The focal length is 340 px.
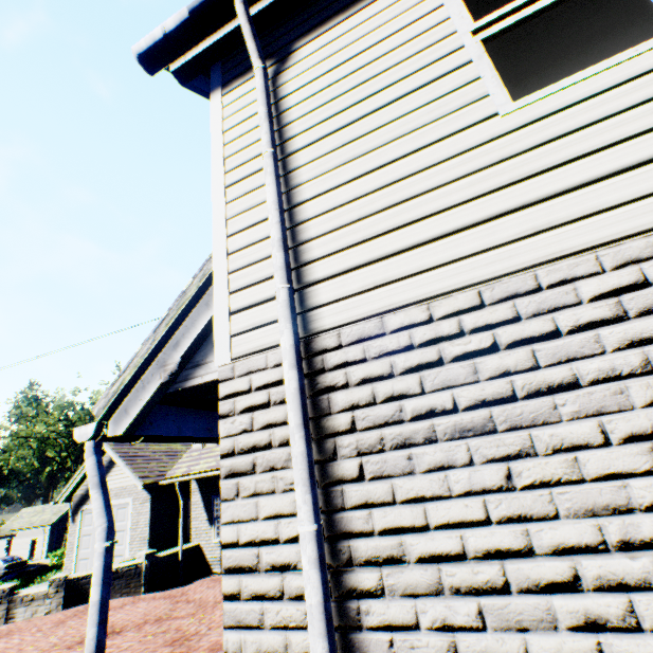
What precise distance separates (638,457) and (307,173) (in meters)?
2.42

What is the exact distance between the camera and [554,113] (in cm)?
184

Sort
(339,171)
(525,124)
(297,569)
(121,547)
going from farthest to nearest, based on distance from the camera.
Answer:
(121,547) → (339,171) → (525,124) → (297,569)

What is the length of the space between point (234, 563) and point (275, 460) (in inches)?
22.2

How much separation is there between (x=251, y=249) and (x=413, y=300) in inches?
50.3

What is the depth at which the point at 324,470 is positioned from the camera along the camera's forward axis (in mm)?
1760

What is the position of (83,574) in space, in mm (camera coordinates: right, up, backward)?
(-7389, -7515, -10291)

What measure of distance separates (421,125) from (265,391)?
6.44ft

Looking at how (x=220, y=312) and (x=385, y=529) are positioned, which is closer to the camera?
(x=385, y=529)

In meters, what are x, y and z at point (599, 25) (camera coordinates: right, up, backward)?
(2.95, 3.25, -3.66)

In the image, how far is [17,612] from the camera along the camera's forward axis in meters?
9.58

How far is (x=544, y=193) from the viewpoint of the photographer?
5.68ft

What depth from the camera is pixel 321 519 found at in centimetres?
164

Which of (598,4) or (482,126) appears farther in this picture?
(598,4)

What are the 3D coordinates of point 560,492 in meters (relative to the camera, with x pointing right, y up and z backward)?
(0.93, -0.66, -1.34)

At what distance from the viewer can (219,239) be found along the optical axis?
104 inches

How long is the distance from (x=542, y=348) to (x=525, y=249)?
1.69 feet

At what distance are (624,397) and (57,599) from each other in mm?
14504

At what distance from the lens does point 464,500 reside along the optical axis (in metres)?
1.46

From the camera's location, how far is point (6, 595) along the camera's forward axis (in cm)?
964

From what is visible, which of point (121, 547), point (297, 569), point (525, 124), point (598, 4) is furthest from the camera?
point (121, 547)

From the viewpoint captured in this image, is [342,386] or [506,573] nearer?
[506,573]

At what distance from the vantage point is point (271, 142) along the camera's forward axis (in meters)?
2.59
